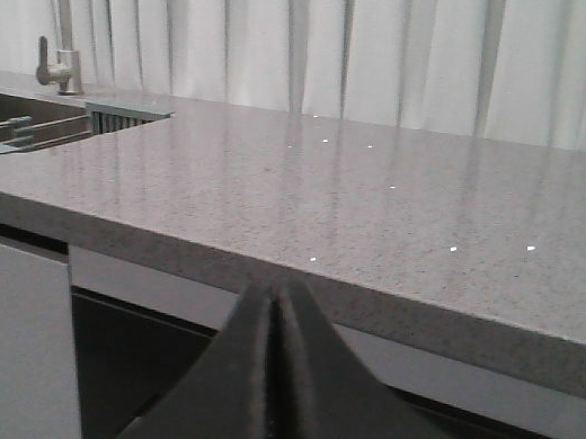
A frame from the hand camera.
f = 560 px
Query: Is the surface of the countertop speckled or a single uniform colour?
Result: The surface of the countertop is speckled.
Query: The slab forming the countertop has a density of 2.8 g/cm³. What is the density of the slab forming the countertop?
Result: 2.8 g/cm³
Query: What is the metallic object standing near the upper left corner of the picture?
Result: A faucet
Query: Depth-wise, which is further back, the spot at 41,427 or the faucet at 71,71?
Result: the faucet at 71,71
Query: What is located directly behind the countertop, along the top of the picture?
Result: A white surface with vertical folds or ridges is behind the countertop.
